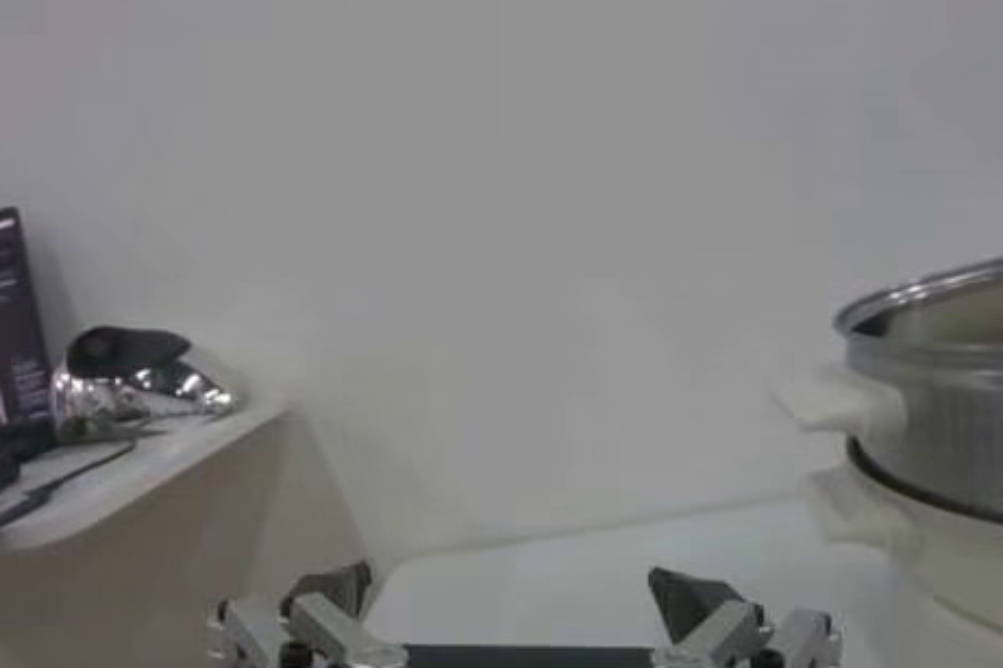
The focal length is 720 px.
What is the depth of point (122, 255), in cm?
77.2
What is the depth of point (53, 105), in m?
0.754
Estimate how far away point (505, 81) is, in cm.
67.0
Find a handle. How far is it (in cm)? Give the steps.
Pixel: (840, 401)
Opposite edges: (773, 390), (906, 411)
Span in pixels = √((906 - 773)² + (411 - 390)²) = 135 px
True span ≈ 6.4 cm
Distance from the camera = focal length · true span / span in pixels = 720 · 6.4 / 135 = 34.1 cm
